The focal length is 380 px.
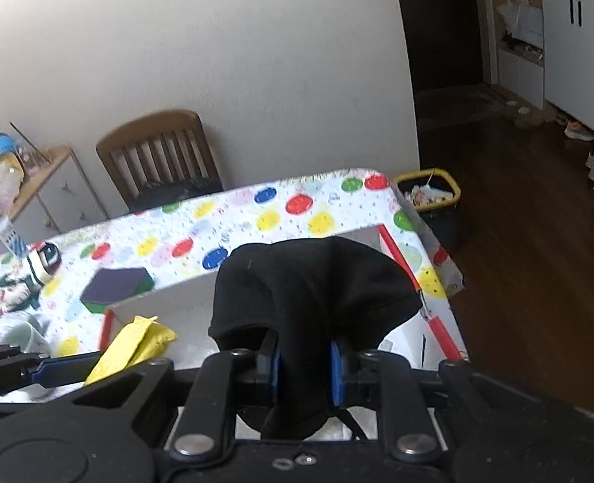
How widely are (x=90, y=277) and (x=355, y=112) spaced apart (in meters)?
0.984

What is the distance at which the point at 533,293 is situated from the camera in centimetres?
111.8

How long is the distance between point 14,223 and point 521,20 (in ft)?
9.575

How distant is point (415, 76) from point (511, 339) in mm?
2123

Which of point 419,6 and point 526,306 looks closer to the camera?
point 526,306

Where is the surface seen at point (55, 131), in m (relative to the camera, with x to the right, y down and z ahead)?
(-0.898, -0.409, 1.153)

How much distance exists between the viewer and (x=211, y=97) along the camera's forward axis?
1152 millimetres

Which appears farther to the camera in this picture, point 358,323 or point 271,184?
point 271,184

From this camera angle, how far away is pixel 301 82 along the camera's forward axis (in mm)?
1144

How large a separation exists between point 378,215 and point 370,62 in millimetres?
830

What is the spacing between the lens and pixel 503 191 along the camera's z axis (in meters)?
1.574

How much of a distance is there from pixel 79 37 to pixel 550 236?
6.242ft

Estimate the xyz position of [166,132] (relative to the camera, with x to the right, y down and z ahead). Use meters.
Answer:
(-0.430, -0.358, 1.152)

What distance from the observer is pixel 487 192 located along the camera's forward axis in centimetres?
159.1

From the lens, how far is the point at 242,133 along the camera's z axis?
4.068ft

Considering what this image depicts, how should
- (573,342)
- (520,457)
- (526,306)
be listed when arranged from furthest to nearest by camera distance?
(526,306), (573,342), (520,457)

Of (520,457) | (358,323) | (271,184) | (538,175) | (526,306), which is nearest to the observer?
(520,457)

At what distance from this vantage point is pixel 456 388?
0.081m

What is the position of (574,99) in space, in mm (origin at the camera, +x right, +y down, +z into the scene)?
(1543, -808, 1581)

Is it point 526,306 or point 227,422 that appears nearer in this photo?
point 227,422

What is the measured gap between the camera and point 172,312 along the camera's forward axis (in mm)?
336

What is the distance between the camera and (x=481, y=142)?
76.32 inches

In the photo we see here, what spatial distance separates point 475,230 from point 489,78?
68.38 inches
